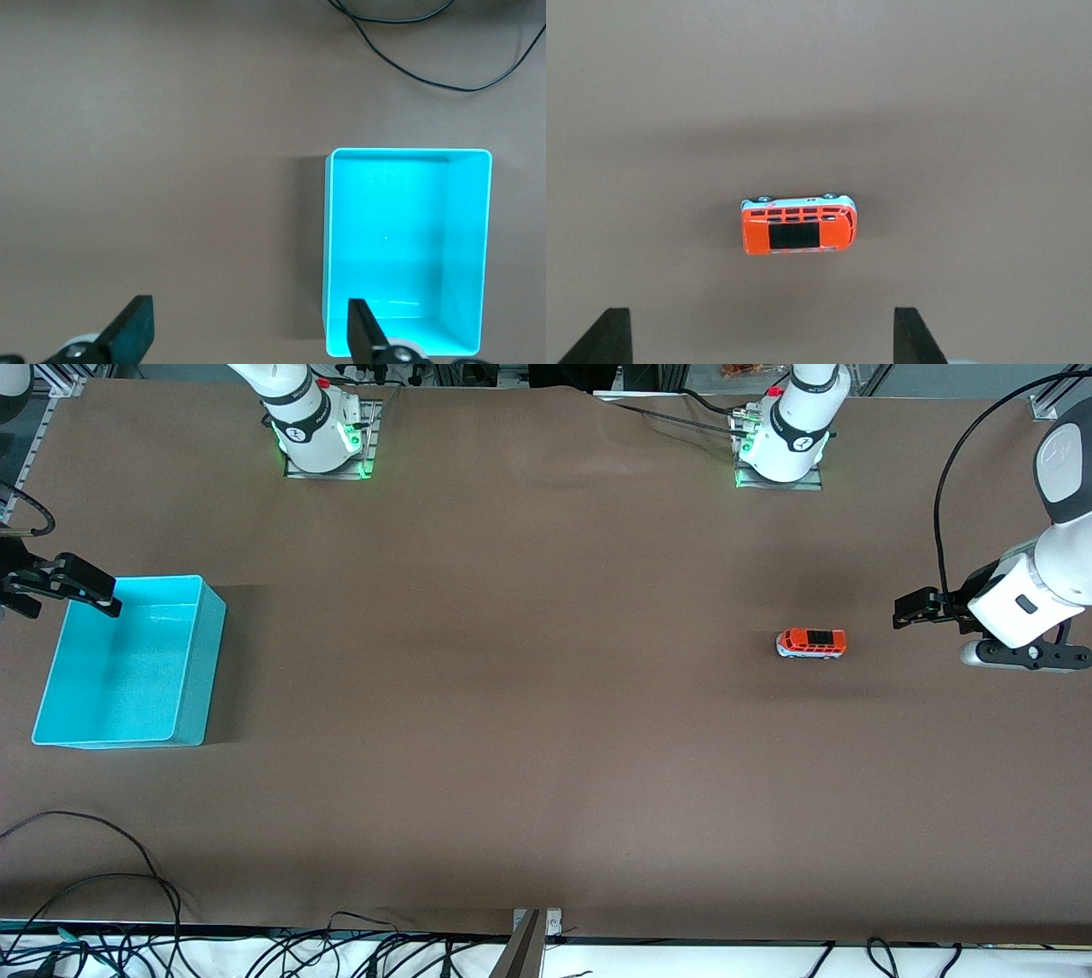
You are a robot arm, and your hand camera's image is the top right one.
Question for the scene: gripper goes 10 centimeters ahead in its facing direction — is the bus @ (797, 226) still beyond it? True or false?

true

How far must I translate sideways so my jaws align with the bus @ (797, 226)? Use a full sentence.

The horizontal offset in the image from the tool tip to the bus @ (797, 226) is 1.6 centimeters to the right.

